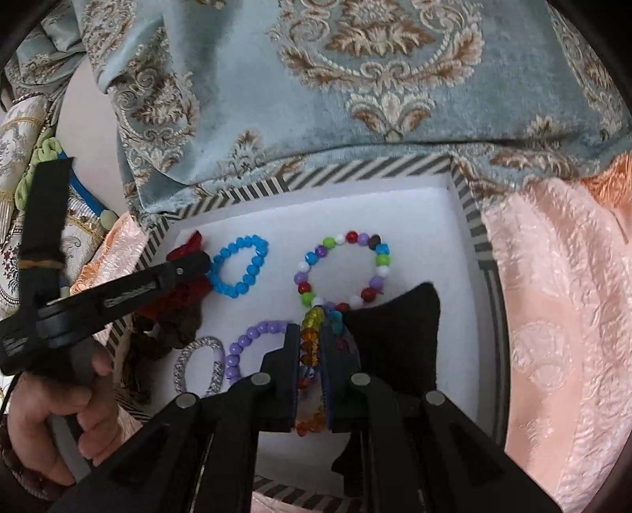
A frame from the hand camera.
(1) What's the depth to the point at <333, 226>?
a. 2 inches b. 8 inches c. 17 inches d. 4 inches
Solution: b.
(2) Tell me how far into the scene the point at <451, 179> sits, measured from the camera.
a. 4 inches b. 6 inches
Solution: b.
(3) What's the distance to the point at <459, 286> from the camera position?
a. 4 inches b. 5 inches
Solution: b.
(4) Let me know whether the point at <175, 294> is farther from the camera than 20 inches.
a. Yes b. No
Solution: b.
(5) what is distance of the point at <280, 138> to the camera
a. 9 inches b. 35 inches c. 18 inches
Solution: a.
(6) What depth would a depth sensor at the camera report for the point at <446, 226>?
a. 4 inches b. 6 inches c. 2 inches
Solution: b.
